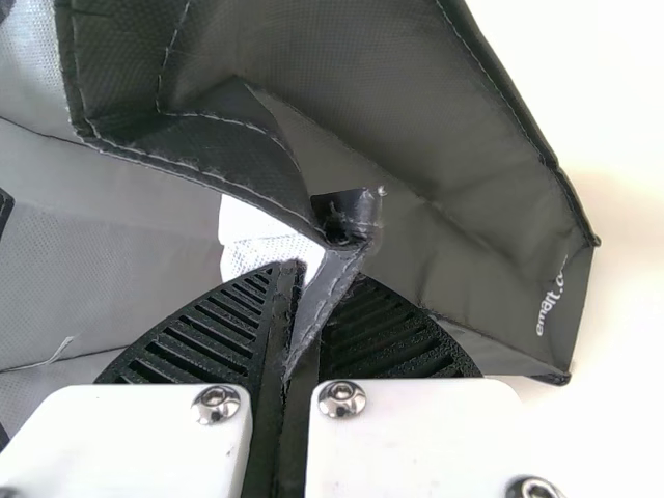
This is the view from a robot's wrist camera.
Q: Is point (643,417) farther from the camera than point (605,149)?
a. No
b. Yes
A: a.
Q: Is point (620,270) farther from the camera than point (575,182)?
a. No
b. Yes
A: a.
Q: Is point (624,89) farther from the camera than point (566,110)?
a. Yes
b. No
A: b.
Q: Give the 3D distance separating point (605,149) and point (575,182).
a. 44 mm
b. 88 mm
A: a.
